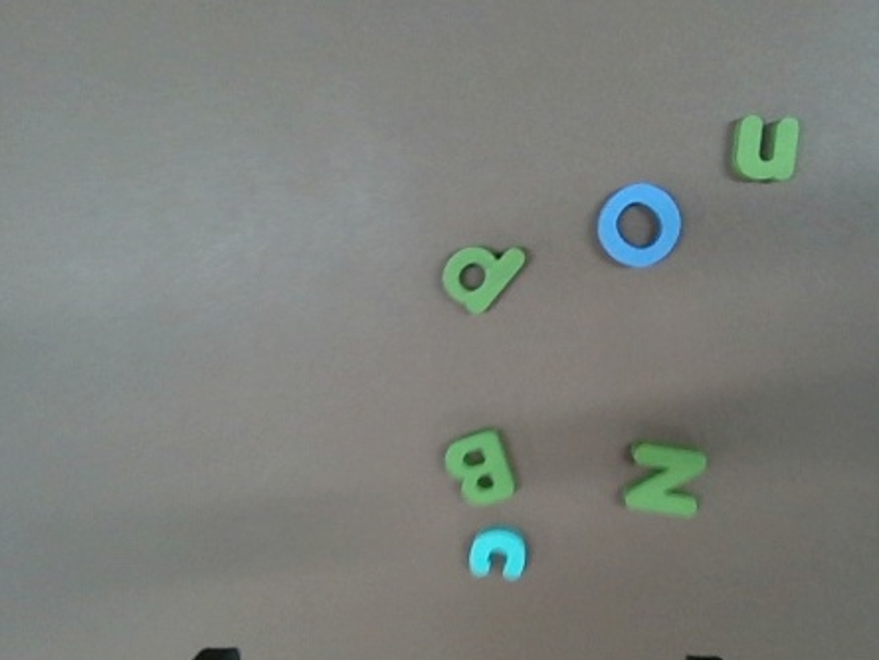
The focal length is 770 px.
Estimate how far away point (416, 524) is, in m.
0.35
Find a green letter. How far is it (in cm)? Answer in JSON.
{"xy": [652, 494], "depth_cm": 33.6}
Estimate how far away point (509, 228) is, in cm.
31.7
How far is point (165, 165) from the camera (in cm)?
31.3
